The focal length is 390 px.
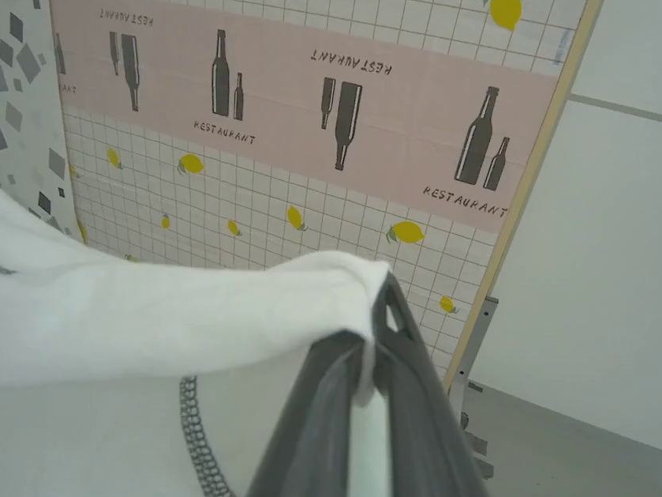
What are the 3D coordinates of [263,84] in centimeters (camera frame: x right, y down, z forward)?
(-14.6, -36.1, 86.1)

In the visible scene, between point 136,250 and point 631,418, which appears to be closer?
point 631,418

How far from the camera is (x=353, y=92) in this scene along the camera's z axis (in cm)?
79.5

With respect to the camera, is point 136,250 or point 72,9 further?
point 136,250

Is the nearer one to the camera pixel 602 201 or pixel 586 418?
pixel 602 201

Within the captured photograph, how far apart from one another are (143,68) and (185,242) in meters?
0.460

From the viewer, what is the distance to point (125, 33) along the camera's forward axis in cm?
94.2

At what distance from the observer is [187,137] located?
994 millimetres

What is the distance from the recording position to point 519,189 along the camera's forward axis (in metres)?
0.741

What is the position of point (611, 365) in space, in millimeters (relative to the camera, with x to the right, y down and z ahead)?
(703, 293, 923)

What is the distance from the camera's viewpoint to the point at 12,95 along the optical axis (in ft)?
3.850

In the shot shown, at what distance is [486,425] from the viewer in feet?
3.460

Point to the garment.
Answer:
(87, 317)

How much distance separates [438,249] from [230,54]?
0.630 metres

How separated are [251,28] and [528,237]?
2.534ft

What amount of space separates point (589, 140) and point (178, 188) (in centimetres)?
98.5

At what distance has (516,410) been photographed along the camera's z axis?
1095mm

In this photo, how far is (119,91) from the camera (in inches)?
40.05
